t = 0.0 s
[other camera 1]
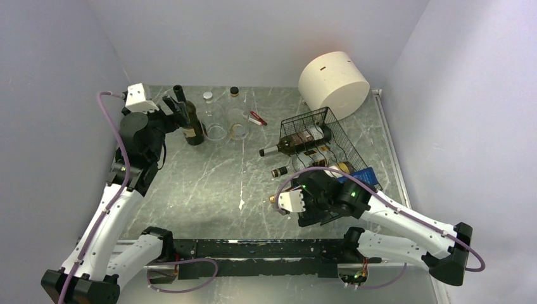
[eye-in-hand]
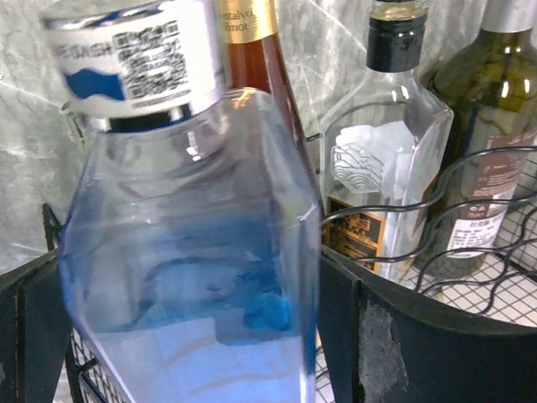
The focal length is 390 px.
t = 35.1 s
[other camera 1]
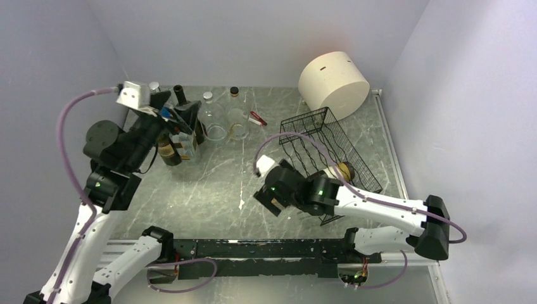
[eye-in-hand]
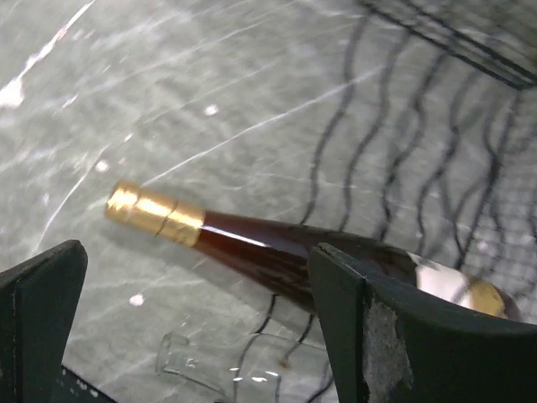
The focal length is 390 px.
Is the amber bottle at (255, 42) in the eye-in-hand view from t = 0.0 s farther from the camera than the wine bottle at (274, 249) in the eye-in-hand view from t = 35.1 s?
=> Nope
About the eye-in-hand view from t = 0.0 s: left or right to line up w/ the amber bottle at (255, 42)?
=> Right
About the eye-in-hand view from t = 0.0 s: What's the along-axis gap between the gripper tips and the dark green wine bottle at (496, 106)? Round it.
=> 14cm
